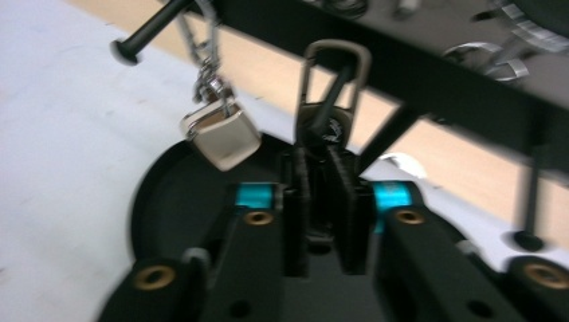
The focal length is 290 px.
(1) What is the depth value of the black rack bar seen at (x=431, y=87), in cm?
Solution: Depth: 11.0 cm.
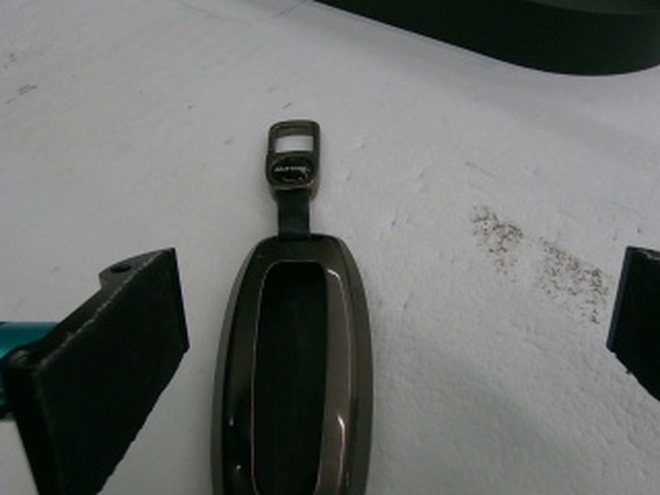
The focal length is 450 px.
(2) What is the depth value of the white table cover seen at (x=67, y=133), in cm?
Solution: Depth: 19.6 cm.
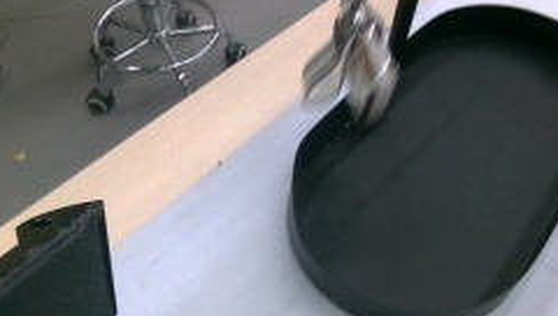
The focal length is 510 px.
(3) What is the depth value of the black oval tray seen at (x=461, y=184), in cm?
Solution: Depth: 32.9 cm.
